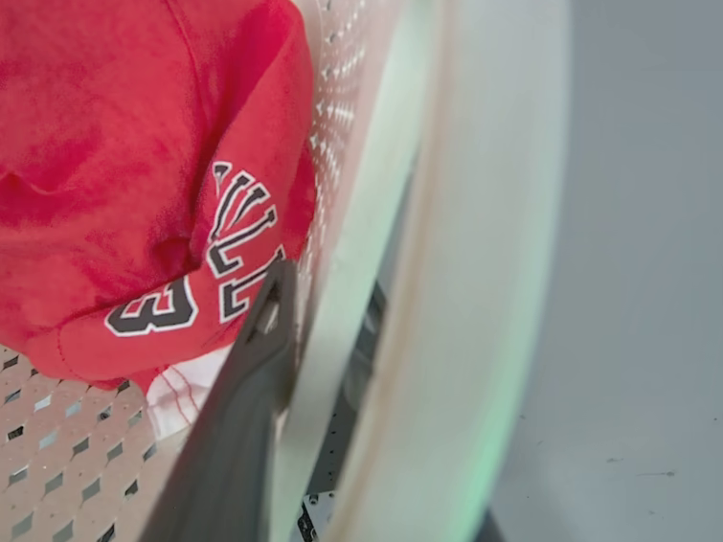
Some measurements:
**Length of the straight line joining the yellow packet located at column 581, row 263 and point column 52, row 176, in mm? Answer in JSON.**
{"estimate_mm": null}

